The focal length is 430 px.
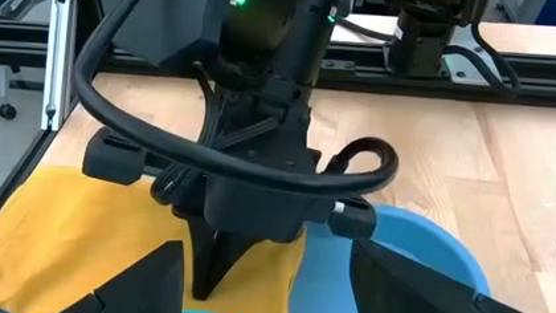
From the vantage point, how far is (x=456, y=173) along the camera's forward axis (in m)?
0.403

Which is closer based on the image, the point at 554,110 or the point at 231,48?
the point at 231,48

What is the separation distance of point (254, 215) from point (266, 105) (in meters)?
0.060

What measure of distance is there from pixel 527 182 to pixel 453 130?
0.081 metres

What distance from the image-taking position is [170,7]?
182 mm

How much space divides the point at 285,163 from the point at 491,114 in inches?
12.64

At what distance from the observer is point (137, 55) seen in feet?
0.636

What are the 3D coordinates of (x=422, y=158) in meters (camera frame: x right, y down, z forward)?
(0.132, 0.003, 0.415)

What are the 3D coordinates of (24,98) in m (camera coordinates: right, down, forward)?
(-1.122, -0.259, 1.778)

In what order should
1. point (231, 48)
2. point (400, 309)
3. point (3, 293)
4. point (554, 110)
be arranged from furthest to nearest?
1. point (554, 110)
2. point (3, 293)
3. point (231, 48)
4. point (400, 309)

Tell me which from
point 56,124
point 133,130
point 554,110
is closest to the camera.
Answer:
point 133,130

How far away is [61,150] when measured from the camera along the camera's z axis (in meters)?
0.388

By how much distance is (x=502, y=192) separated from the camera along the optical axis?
38.9 centimetres

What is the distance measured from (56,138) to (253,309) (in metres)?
0.264

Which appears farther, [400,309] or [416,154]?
[416,154]

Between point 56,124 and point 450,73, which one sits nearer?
point 56,124

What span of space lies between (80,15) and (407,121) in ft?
1.167

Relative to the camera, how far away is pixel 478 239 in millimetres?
349

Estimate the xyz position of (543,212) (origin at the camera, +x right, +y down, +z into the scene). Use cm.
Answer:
(21.5, 4.7, 37.5)

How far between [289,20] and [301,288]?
0.182 m

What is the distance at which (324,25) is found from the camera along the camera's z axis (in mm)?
237

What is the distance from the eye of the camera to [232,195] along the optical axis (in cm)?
21.0

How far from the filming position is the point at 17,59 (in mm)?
483
